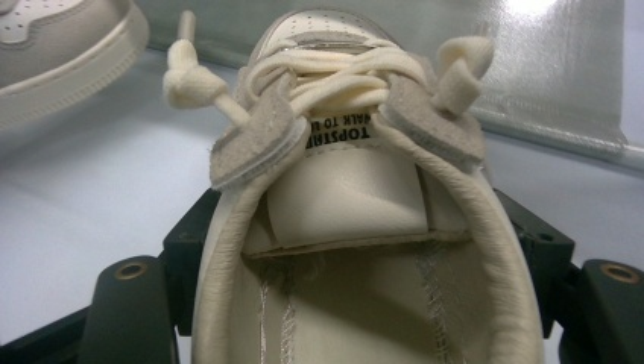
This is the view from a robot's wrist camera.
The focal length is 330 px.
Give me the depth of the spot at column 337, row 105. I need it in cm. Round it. Approx. 7 centimeters
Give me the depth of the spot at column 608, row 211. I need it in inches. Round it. Approx. 6 inches
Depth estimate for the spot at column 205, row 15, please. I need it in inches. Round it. Approx. 11 inches
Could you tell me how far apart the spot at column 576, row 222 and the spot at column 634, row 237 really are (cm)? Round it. Approx. 2 centimeters
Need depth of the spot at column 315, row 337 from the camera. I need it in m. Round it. Approx. 0.08 meters
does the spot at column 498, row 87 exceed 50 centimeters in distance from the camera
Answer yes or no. No
